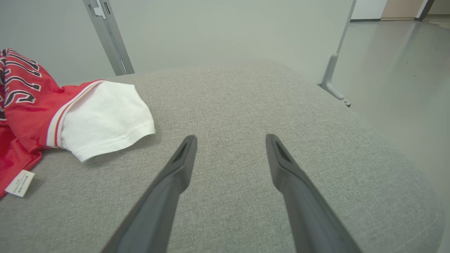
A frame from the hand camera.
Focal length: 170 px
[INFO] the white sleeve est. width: 10.5 cm
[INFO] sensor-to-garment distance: 20.8 cm
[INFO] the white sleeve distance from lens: 21.3 cm
